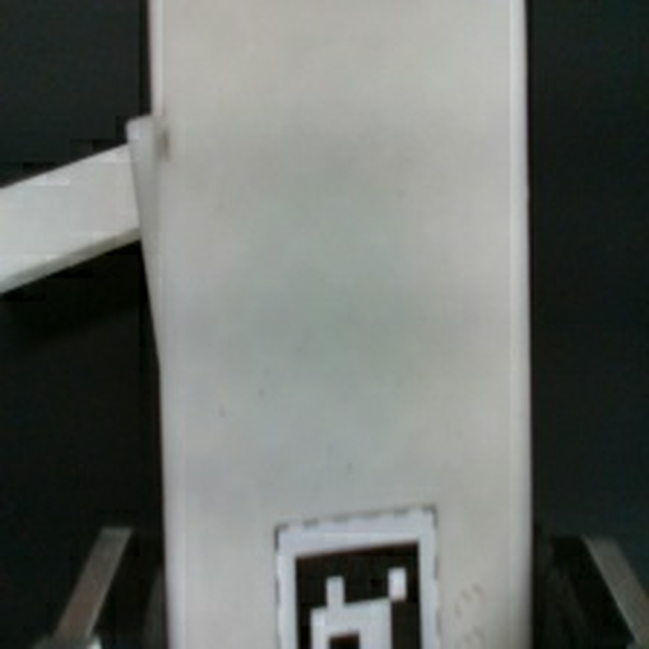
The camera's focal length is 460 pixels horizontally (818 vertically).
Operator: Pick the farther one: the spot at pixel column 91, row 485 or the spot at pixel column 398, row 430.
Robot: the spot at pixel column 91, row 485
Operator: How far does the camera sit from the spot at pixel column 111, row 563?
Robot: 7.3 cm
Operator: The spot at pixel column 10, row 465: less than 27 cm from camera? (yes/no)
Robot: yes
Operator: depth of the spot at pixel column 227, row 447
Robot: 6.1 cm
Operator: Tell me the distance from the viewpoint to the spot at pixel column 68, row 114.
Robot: 21.5 cm
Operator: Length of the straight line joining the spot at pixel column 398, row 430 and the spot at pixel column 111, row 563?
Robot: 4.7 cm
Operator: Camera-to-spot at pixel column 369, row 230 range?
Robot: 6.2 cm
